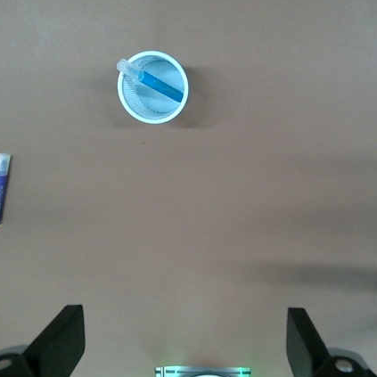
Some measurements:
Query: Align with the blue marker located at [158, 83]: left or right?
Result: left
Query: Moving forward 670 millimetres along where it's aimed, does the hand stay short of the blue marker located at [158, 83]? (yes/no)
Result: no
